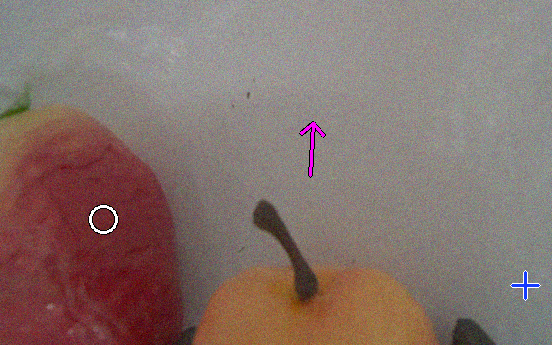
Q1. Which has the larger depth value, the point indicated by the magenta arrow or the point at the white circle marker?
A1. The point indicated by the magenta arrow.

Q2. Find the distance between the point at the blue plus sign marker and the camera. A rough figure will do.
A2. 9 cm.

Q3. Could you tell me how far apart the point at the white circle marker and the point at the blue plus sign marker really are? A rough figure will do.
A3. 11 cm.

